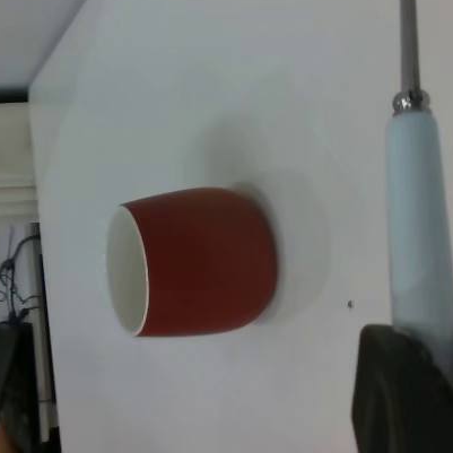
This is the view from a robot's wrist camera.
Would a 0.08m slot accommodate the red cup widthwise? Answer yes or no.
No
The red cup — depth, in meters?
0.387
